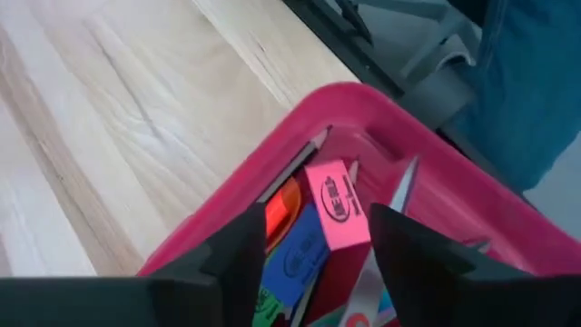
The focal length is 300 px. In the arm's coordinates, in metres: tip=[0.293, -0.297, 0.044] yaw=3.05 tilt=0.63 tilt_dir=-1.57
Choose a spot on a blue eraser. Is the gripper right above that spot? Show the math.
Blue eraser: at (295, 259)
Spot straight below the gripper: (319, 223)
Error right in the image ~ -0.011 m
Error up in the image ~ -0.016 m
Image right, in the arm's axes = (cos(yaw), sin(yaw)) = (cos(3.05), sin(3.05)) = (-0.996, 0.091)
Image up, in the arm's axes = (-sin(yaw), cos(yaw)) = (-0.091, -0.996)
Move = error right * image right + error up * image up = -0.011 * (-0.996, 0.091) + (-0.016) * (-0.091, -0.996) = (0.012, 0.015) m
New position = tip + move = (0.293, -0.297) + (0.012, 0.015) = (0.305, -0.282) m
Length of the move = sqrt(0.012**2 + 0.015**2) = 0.019 m
Lined up (within 0.02 m)? 0.019 < 0.02, so yes
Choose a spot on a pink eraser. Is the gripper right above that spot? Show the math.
Pink eraser: at (339, 205)
Spot straight below the gripper: (319, 223)
Error right in the image ~ 0.010 m
Error up in the image ~ 0.008 m
Image right, in the arm's axes = (cos(yaw), sin(yaw)) = (cos(3.05), sin(3.05)) = (-0.996, 0.091)
Image up, in the arm's axes = (-sin(yaw), cos(yaw)) = (-0.091, -0.996)
Move = error right * image right + error up * image up = 0.010 * (-0.996, 0.091) + 0.008 * (-0.091, -0.996) = (-0.011, -0.007) m
New position = tip + move = (0.293, -0.297) + (-0.011, -0.007) = (0.282, -0.304) m
Length of the move = sqrt((-0.011)**2 + (-0.007)**2) = 0.013 m
Lined up (within 0.02 m)? 0.013 < 0.02, so yes
